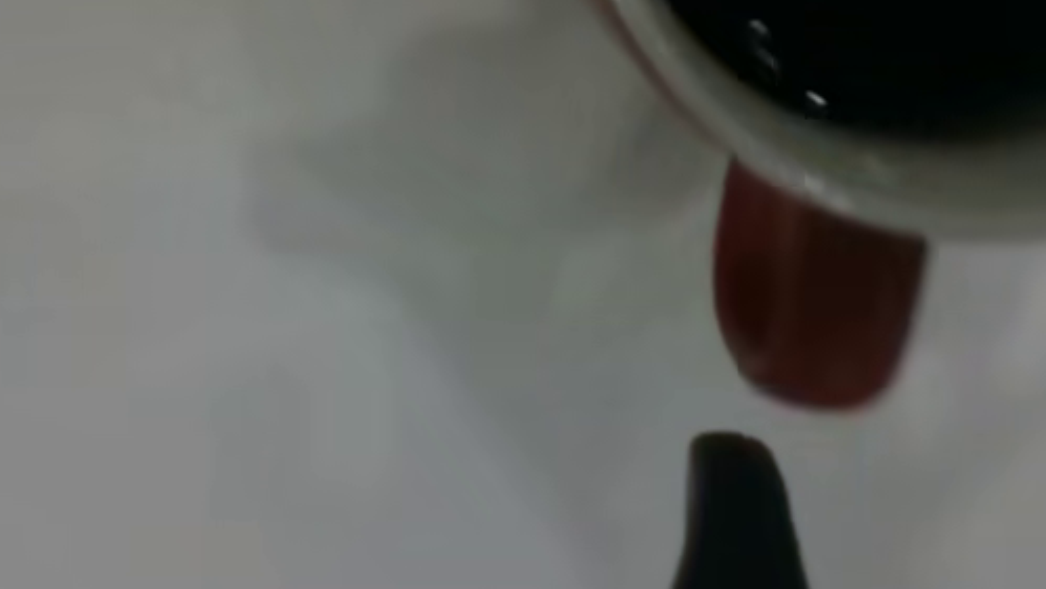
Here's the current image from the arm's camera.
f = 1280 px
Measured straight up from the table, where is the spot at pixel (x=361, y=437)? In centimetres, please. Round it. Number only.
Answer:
0
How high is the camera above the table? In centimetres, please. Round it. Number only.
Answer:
22
